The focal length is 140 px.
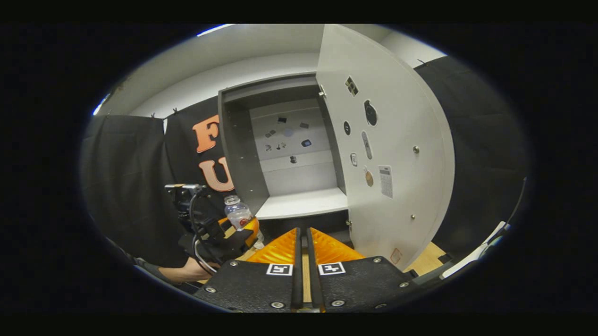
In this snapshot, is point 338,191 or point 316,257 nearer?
point 316,257

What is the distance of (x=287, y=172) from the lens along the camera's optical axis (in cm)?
76.8

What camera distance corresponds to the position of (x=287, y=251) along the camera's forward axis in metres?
0.089

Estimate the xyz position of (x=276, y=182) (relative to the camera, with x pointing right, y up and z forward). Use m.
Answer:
(-0.120, -0.090, 0.769)

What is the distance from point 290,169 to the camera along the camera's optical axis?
767mm

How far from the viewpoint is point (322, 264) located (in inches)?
2.52

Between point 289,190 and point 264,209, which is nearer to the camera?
point 264,209

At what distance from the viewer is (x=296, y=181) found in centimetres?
77.4

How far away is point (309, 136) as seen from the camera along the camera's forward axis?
75.6 cm

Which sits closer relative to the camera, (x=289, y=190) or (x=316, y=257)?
(x=316, y=257)

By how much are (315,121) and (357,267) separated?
2.551ft

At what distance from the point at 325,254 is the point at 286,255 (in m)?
0.029

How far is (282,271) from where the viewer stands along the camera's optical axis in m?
0.057

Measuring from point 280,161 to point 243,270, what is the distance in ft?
2.353

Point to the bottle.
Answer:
(237,215)

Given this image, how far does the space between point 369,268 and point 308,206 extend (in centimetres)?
51.2

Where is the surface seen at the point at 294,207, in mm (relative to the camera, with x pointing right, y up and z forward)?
(-19, -181, 565)

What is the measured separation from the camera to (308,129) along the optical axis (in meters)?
0.750
